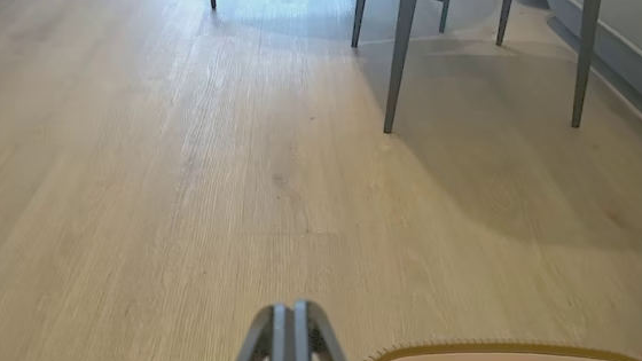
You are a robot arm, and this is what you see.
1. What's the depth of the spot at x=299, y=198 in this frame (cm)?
97.7 cm.
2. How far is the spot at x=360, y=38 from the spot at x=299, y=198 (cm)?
78.1 cm.
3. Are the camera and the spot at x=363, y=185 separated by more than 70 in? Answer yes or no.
No.
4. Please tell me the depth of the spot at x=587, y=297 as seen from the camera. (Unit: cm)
77.0 cm.
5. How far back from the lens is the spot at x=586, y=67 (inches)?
45.4 in.
